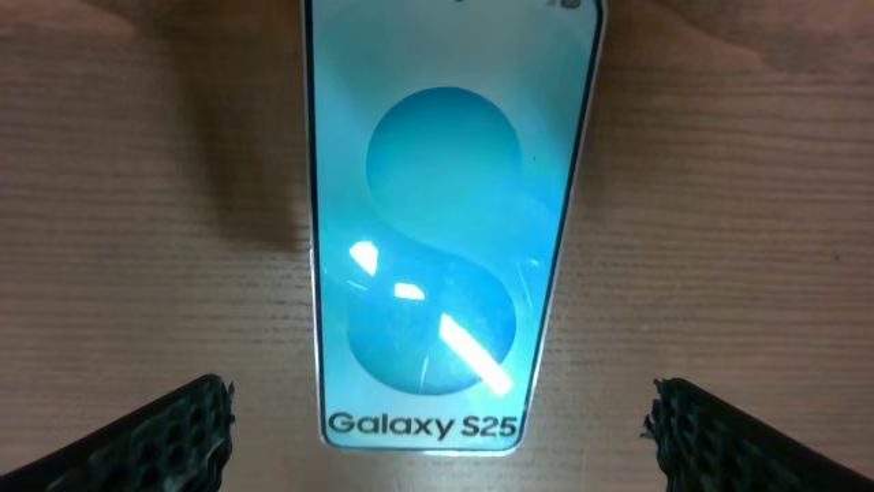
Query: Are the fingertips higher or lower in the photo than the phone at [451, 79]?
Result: lower
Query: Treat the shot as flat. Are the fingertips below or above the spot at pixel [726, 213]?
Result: below
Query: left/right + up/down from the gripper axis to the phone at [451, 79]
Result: 3 millimetres to the right; 61 millimetres up
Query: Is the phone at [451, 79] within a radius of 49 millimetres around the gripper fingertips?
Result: no
